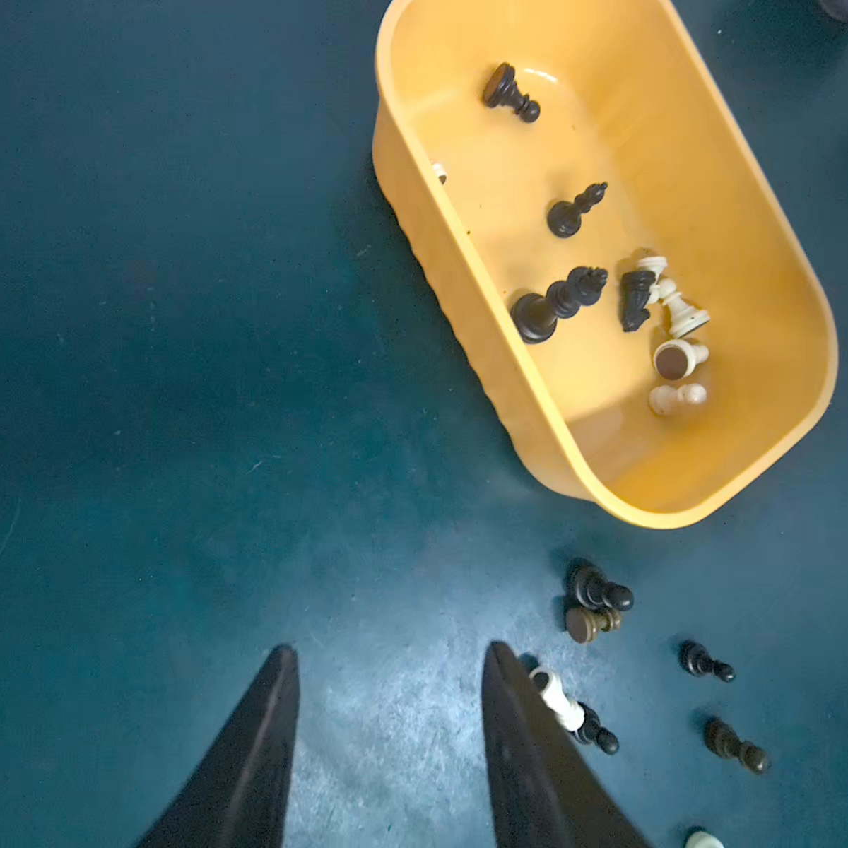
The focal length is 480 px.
Would at least one of these be false in the camera view: 'the brown pawn near (x=721, y=740) is left of the gripper', 'the gripper is right of the brown pawn near (x=721, y=740)'? Return JSON.
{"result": "yes"}
If the arm on the image's left takes whichever of the two is further left, which does it take, the brown pawn near (x=721, y=740) or the black pawn near (x=566, y=213)? Return JSON.
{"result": "the black pawn"}
Starting from the middle of the photo, should the arm slide left or right to touch the black pawn near (x=566, y=213)? Return JSON.
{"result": "right"}
